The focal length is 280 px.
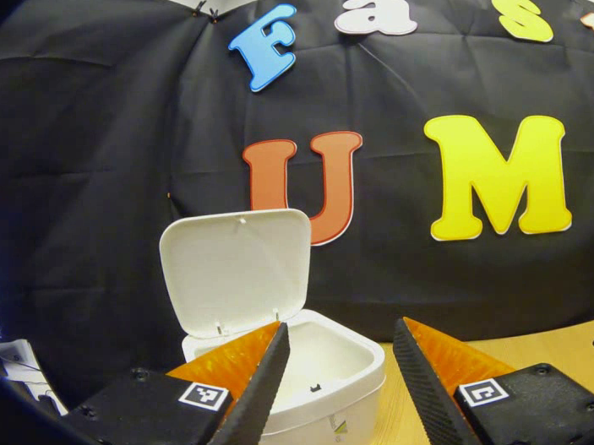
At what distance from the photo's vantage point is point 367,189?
549 millimetres

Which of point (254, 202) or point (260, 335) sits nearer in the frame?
point (260, 335)

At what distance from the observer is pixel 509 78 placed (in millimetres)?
385

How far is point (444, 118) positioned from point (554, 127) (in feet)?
0.891

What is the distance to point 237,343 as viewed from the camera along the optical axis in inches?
4.80

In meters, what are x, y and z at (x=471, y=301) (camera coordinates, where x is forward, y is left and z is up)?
(0.486, -0.377, -0.208)

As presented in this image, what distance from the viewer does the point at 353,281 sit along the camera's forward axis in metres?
0.584

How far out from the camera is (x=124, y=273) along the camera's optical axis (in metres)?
0.644

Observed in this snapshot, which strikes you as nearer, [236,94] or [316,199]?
[316,199]

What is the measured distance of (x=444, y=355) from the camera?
0.091m

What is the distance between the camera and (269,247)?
1.070 feet

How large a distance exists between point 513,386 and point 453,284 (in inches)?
20.65

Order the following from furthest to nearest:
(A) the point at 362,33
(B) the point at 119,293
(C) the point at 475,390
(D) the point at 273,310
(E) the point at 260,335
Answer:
(B) the point at 119,293 > (A) the point at 362,33 > (D) the point at 273,310 > (E) the point at 260,335 > (C) the point at 475,390

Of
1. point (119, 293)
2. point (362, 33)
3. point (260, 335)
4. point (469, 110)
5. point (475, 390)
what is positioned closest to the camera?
point (475, 390)

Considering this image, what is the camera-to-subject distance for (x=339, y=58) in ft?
1.851

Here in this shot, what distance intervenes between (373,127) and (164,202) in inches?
25.69

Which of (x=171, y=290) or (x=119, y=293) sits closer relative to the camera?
(x=171, y=290)

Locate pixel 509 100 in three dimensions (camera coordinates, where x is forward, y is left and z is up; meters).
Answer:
(0.393, -0.449, 0.304)

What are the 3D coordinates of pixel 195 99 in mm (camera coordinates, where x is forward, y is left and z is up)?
(763, 352, 448)

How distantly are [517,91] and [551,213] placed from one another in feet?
1.056

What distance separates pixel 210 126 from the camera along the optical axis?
727 mm

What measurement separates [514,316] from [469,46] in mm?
764

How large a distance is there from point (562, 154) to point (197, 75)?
1098mm
